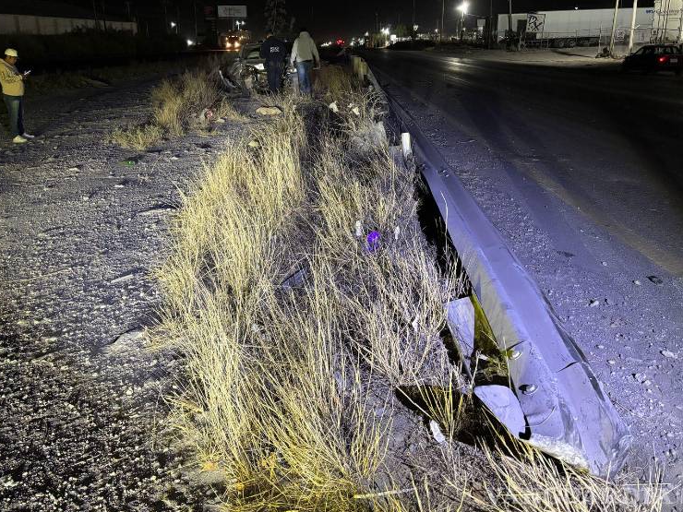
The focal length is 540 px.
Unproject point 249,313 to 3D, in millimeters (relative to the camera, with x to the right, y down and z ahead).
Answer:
(-556, 344, 3271)

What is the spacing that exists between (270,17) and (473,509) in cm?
7387

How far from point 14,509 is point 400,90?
16.4 metres

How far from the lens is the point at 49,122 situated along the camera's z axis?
40.1 feet

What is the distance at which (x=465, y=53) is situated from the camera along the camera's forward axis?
50.6m

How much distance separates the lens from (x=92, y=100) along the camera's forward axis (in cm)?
1636

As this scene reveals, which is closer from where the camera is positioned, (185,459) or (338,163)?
(185,459)

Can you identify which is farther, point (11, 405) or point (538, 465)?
point (11, 405)

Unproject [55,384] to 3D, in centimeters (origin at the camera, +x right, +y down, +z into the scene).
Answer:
(-159, 71, 301)

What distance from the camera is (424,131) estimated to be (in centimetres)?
992

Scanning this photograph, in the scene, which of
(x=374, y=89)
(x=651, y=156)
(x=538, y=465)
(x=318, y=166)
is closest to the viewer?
(x=538, y=465)

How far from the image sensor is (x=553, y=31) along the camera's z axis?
68682 mm

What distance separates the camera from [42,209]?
6.11 meters

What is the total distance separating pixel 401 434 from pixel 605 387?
115 cm

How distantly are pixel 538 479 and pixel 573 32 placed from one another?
7784 centimetres

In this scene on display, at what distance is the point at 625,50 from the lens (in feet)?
149

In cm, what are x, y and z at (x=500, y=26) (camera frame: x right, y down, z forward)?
(2223, -3213, 7516)

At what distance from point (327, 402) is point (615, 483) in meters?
1.24

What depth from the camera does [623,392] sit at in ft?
9.42

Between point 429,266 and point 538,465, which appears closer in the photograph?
point 538,465

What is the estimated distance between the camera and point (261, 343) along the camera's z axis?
9.87ft

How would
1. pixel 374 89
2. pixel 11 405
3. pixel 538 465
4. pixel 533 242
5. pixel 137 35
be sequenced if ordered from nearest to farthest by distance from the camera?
pixel 538 465 → pixel 11 405 → pixel 533 242 → pixel 374 89 → pixel 137 35

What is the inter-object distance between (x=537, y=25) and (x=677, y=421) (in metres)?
75.2
